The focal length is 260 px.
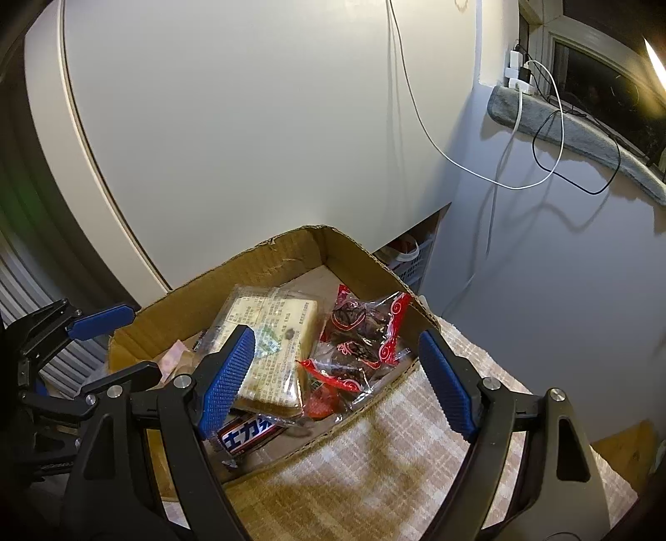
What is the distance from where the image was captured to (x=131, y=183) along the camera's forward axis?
0.167 meters

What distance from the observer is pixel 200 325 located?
0.236m

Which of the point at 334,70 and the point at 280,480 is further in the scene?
the point at 334,70

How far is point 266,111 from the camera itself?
216mm

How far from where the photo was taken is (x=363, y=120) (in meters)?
0.294

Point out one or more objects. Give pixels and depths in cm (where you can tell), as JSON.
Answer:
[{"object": "shallow cardboard box", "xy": [366, 257], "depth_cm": 22.8}, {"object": "clear-wrapped bread slab", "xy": [267, 332]}, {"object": "checked cloth", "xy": [374, 449], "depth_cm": 16.4}, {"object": "white panel", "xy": [250, 124], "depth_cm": 21.4}]

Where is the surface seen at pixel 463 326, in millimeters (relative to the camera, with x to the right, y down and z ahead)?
(441, 219, 781)

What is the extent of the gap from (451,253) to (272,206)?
1.898 ft

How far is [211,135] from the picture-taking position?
0.642 feet

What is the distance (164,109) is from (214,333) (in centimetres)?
19.7

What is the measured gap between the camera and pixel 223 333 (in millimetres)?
191

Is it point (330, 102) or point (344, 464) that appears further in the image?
point (330, 102)

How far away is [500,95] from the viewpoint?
1.124 ft

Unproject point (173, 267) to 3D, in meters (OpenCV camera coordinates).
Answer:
(-0.179, 0.005, 0.244)

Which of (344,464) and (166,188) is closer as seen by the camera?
(344,464)

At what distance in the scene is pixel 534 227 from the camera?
436 millimetres

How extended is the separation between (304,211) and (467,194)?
44.8cm

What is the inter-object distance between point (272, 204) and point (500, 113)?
1.525 feet
